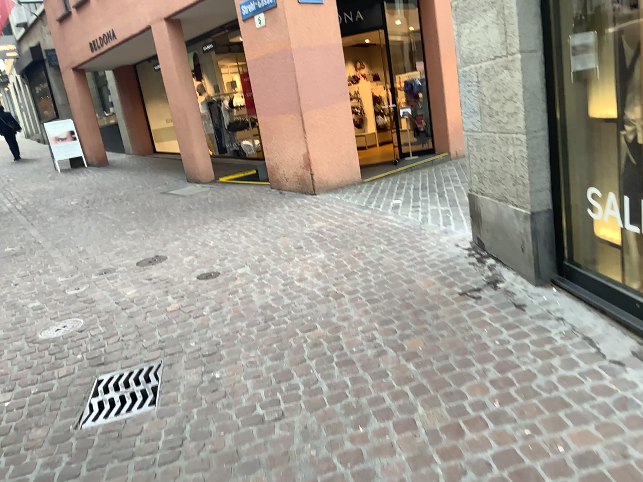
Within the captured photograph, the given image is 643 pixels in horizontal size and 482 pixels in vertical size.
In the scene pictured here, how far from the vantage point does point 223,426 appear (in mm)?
2385

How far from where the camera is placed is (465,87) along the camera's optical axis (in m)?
3.71

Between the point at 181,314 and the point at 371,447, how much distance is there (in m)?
2.04

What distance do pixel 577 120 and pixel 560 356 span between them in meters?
1.25

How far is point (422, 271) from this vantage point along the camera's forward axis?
379 centimetres

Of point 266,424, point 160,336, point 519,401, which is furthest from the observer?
point 160,336

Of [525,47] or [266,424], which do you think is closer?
[266,424]

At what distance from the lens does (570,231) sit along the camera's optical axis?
316 centimetres

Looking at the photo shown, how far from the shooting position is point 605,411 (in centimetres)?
206

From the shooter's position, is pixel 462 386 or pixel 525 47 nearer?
pixel 462 386

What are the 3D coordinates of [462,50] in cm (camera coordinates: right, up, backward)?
(99, 130, -363)

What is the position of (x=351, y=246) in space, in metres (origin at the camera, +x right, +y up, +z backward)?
(0.31, -0.04, -4.55)

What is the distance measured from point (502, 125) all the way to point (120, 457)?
2747 mm

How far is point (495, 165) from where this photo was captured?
3.46 metres

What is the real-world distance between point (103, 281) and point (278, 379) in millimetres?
2634

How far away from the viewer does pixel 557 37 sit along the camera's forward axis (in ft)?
9.44

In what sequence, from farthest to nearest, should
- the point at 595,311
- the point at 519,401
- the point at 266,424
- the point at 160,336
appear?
the point at 160,336, the point at 595,311, the point at 266,424, the point at 519,401

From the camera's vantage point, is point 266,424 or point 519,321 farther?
point 519,321

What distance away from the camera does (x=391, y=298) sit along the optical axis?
3418 mm

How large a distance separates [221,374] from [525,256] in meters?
1.95

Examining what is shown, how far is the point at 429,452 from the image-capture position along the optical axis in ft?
6.60

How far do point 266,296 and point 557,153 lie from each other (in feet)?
6.87

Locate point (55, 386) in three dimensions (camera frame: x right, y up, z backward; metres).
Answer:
(-1.46, -0.81, -2.99)
